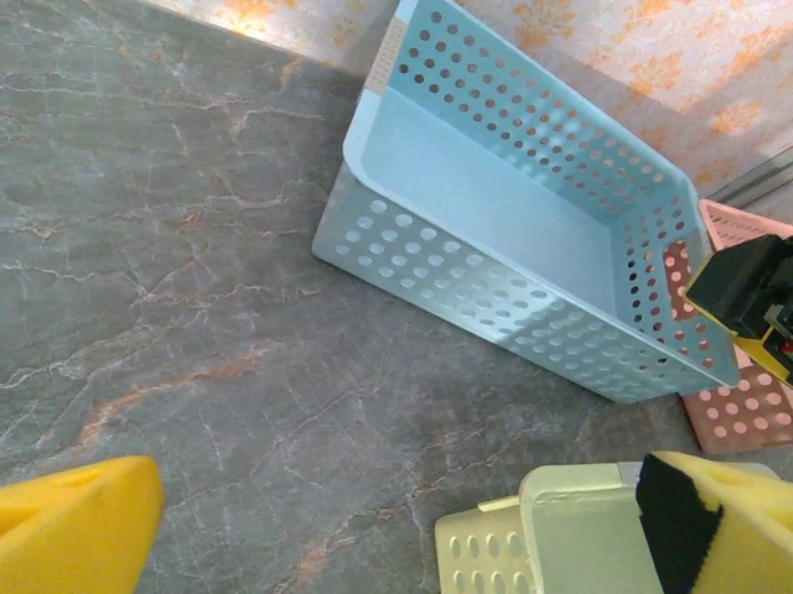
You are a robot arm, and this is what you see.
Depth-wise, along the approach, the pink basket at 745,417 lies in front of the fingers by 22.9 centimeters.
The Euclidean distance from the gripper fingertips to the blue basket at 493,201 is 34.4 centimeters.
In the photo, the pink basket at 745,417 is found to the right of the gripper.
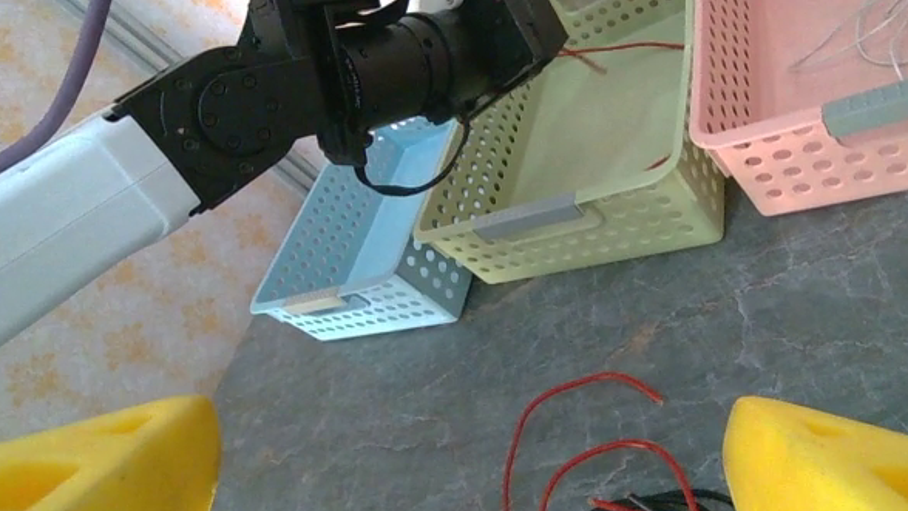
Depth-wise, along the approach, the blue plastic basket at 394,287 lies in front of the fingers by 31.0 centimeters.
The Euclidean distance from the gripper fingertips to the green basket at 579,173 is 41.8 centimeters.
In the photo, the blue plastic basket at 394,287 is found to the left of the gripper.
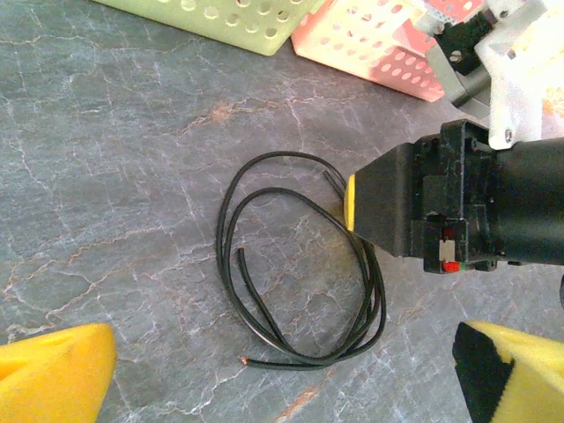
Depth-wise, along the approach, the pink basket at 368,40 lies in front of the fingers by 23.5 centimeters.
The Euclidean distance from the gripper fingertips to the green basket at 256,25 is 20.9 centimeters.
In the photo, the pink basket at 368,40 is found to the right of the gripper.
